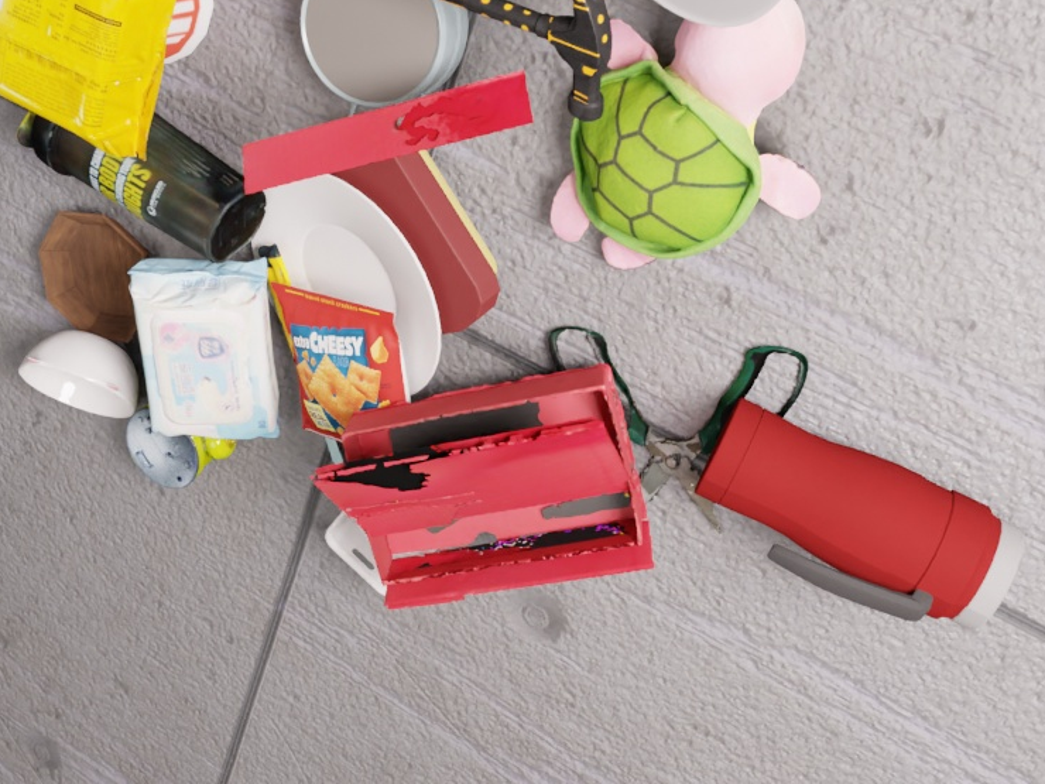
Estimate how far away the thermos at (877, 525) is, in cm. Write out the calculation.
Edge pixels: (717, 440), (1008, 588)
True size across the line of sight: about 22.3 cm
Size in the image = sqrt((1008 - 717)^2 + (588 - 440)^2) = 326 px
Focal length: about 1300 px
Depth = focal length * true size / size in the image = 1300 * 22.3 / 326 = 88.9 cm
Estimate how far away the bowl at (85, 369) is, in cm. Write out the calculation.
Edge pixels: (24, 357), (138, 400)
True size across the line of sight: about 11.4 cm
Size in the image = sqrt((138 - 24)^2 + (400 - 357)^2) = 122 px
Depth = focal length * true size / size in the image = 1300 * 11.4 / 122 = 121.5 cm
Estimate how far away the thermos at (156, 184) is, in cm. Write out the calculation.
Edge pixels: (27, 114), (249, 242)
True size across the line of sight: about 21.3 cm
Size in the image = sqrt((249 - 27)^2 + (242 - 114)^2) = 256 px
Depth = focal length * true size / size in the image = 1300 * 21.3 / 256 = 108.2 cm
